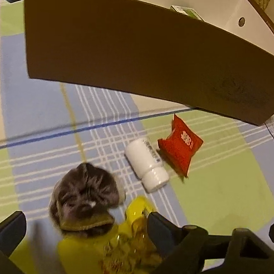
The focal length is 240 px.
1. is the dark scrunchie at (85,199) further away than 23 cm from cam
no
2. Measure the dark scrunchie at (85,199) to the red packet at (181,144), straight line. Reply in plain English.
The segment joining the dark scrunchie at (85,199) and the red packet at (181,144) has a length of 11.5 cm.
3. Figure out whether the yellow snack bag at (118,251) or the spot at pixel (243,80) is nearer the camera. Reply in plain English.
For the spot at pixel (243,80) versus the yellow snack bag at (118,251), closer to the camera is the yellow snack bag at (118,251).
